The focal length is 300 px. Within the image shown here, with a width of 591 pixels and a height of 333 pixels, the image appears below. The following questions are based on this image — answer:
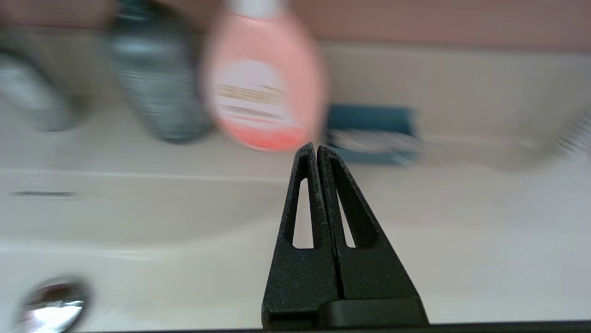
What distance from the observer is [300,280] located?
0.233ft

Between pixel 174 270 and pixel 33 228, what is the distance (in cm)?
17.8

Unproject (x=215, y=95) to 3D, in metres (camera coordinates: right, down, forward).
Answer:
(-0.074, -0.067, 0.273)

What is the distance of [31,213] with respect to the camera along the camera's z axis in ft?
1.103

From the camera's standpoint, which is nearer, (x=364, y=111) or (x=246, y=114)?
(x=246, y=114)

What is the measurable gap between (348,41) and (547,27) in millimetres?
194

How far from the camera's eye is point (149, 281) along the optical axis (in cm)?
34.9

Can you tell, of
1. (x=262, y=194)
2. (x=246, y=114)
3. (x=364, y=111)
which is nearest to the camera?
(x=246, y=114)

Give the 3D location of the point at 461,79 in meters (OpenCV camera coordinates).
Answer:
(0.182, -0.097, 0.326)

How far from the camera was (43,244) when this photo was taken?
14.48 inches

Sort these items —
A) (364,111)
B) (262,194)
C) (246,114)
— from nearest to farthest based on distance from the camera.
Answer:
(246,114), (262,194), (364,111)

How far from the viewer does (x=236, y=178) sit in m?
0.300

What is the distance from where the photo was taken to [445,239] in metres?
0.328

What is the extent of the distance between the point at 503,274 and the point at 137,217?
15.90 inches

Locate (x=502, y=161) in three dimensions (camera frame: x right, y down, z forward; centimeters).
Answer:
(26.7, -0.8, 38.1)

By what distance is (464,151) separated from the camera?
38.8 centimetres

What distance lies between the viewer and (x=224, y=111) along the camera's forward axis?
0.284 meters

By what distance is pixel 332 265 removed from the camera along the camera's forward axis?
0.075m

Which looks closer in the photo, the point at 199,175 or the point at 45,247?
the point at 199,175

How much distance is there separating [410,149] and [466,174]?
0.283 ft

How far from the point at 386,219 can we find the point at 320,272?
0.935 ft

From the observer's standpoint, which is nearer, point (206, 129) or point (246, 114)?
point (246, 114)

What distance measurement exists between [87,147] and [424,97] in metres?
0.379
